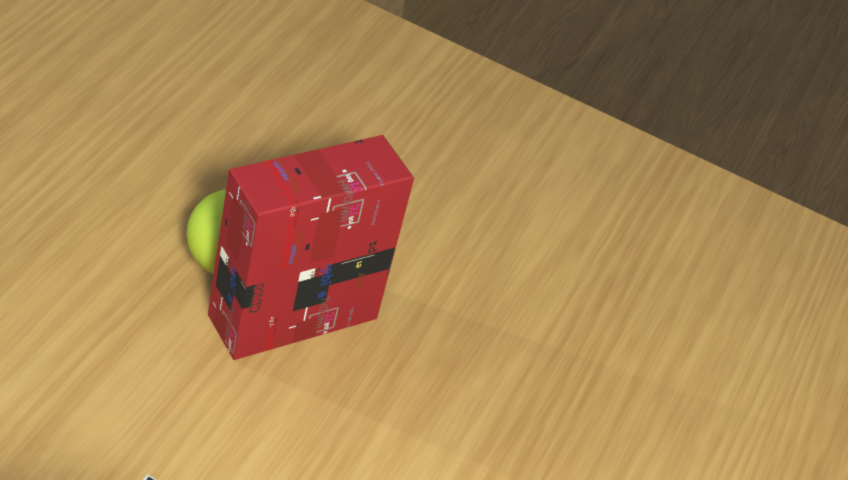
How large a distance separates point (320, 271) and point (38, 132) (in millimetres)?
180

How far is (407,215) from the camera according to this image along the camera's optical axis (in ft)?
2.425

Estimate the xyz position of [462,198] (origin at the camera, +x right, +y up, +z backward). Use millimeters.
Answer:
(19, 21, -756)

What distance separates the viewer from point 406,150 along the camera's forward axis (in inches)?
30.42

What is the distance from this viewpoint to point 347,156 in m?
0.625

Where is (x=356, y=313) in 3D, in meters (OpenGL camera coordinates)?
(-0.030, -0.033, -0.675)

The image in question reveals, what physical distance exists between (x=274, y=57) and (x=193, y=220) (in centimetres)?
16.3

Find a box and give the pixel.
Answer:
(307, 244)

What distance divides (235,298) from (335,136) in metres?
0.159

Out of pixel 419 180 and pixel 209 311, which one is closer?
pixel 209 311

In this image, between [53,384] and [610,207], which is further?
[610,207]

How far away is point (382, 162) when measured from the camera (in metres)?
0.627

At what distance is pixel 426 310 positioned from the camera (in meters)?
0.697

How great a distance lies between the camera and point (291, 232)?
2.001ft

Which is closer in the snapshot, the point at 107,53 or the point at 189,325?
the point at 189,325

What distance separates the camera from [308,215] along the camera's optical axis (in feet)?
1.993

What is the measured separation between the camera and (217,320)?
2.162ft

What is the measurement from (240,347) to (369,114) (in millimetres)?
184
